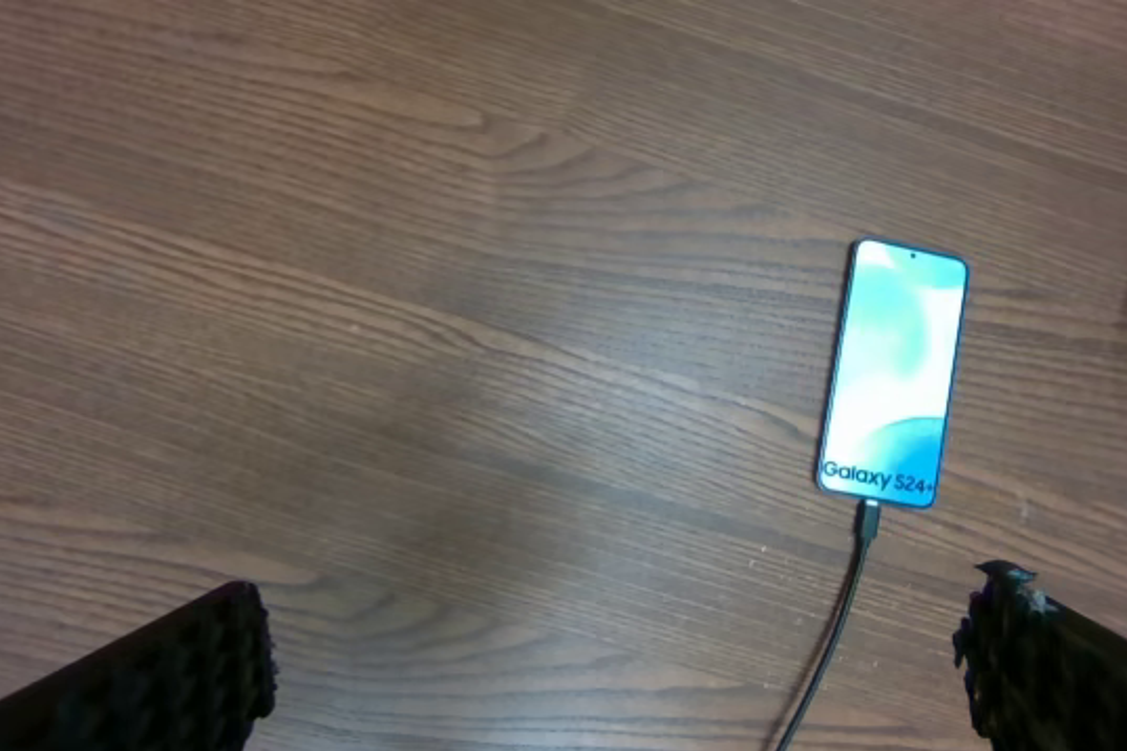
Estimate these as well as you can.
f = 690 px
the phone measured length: 15.6 centimetres
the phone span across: 7.5 centimetres
